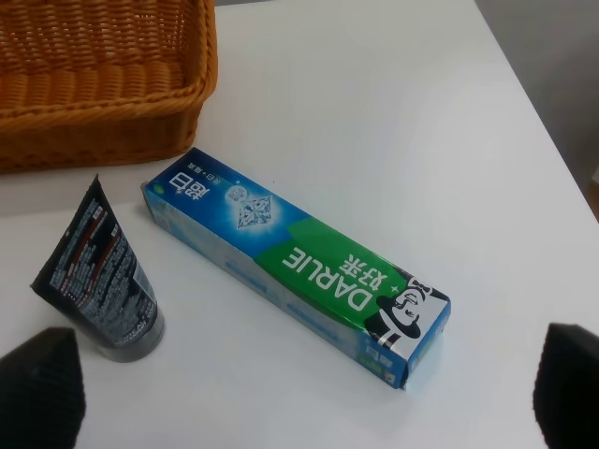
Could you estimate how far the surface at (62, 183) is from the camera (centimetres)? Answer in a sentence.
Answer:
In this image, the depth of the surface at (62, 183) is roughly 48.9 centimetres.
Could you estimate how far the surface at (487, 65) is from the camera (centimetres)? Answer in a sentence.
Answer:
In this image, the depth of the surface at (487, 65) is roughly 58.0 centimetres.
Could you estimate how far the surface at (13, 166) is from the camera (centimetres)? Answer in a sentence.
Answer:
In this image, the depth of the surface at (13, 166) is roughly 48.7 centimetres.
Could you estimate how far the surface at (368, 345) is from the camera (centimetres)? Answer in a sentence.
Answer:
In this image, the depth of the surface at (368, 345) is roughly 36.1 centimetres.
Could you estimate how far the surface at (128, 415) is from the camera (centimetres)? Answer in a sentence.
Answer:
In this image, the depth of the surface at (128, 415) is roughly 37.0 centimetres.
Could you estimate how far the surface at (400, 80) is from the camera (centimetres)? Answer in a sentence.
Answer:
In this image, the depth of the surface at (400, 80) is roughly 56.7 centimetres.
